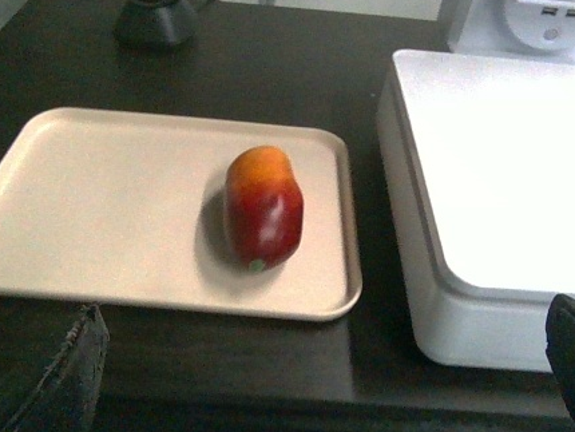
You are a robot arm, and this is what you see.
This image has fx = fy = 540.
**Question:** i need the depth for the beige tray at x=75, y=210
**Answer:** approximately 42.8 centimeters

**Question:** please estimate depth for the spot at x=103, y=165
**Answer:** approximately 47.2 centimeters

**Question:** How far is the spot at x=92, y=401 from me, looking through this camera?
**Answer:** approximately 9.5 centimeters

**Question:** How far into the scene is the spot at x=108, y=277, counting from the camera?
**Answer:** approximately 38.4 centimeters

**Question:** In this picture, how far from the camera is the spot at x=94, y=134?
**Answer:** approximately 50.3 centimeters

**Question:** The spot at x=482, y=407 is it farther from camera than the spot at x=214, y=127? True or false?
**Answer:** false

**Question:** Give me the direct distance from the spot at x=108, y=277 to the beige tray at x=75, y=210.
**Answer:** approximately 7.9 centimeters

